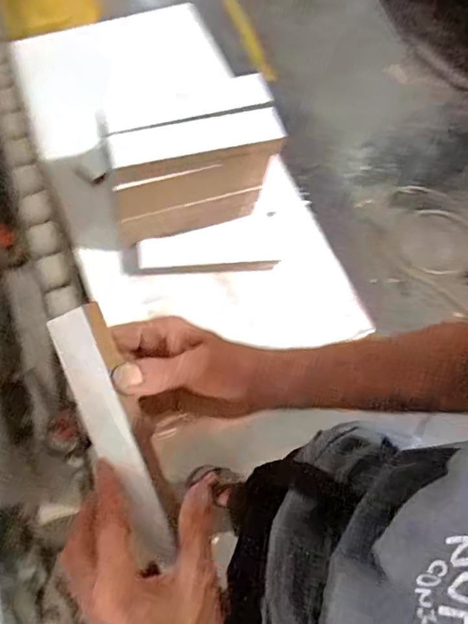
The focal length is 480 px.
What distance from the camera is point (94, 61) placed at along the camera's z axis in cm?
88.0

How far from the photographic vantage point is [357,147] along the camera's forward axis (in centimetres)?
216.7

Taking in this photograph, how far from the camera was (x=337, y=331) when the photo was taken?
2.250 feet

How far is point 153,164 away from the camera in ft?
1.71

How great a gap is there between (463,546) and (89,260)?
1.825 ft

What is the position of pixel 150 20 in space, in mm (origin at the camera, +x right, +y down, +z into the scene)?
(-151, -508, 855)

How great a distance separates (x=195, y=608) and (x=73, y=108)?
3.014ft

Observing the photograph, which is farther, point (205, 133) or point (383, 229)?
point (383, 229)

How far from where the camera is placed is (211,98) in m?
0.92

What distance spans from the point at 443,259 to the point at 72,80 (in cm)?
150.5

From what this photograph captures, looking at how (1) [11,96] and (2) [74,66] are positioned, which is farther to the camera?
(2) [74,66]

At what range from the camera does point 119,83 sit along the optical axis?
914 millimetres

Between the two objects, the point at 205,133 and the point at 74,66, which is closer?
the point at 205,133

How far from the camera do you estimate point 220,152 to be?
0.54 m

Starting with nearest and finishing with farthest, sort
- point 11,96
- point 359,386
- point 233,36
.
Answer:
point 359,386 → point 11,96 → point 233,36

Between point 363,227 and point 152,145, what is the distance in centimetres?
136.0

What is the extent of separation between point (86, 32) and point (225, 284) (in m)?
0.55

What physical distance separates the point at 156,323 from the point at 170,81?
0.71m

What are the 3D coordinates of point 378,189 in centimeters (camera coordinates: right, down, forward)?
(50.6, -43.7, 183.9)

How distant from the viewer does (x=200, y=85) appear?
2.964 ft

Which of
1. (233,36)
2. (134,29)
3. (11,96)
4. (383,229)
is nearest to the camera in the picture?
(11,96)

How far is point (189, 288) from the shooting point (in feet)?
2.16

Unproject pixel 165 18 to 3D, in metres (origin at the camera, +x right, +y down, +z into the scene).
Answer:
(-0.124, -0.505, 0.848)
